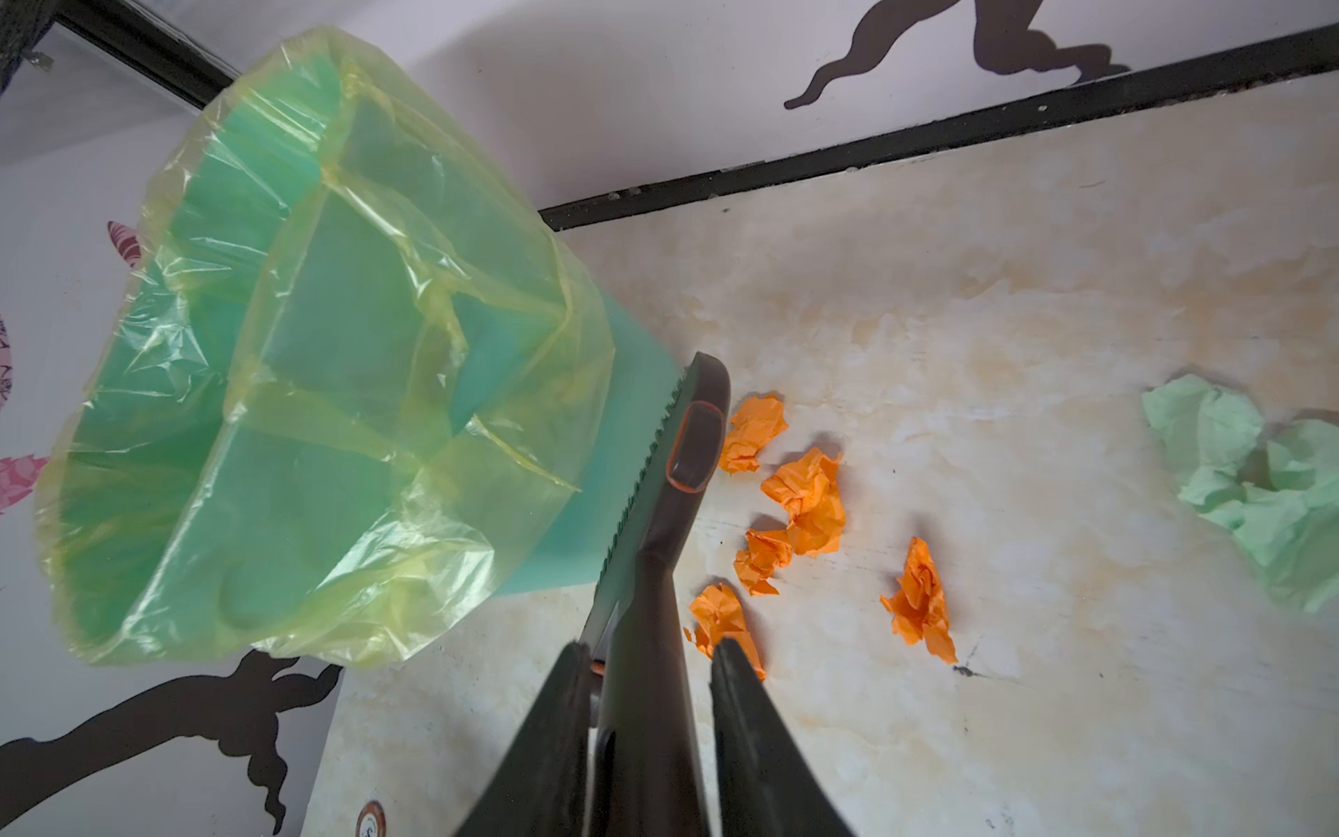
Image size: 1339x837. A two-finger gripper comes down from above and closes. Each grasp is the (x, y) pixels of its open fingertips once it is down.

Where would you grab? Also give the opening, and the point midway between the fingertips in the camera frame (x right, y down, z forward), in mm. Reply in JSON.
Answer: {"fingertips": [[855, 592], [978, 601]], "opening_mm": 58, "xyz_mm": [141, 99, 251]}

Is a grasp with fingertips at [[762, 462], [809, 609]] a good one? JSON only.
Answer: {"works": false, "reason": "slips"}

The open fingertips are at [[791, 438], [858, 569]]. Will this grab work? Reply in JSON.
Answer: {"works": true}

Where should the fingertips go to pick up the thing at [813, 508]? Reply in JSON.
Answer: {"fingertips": [[788, 449], [812, 573]]}

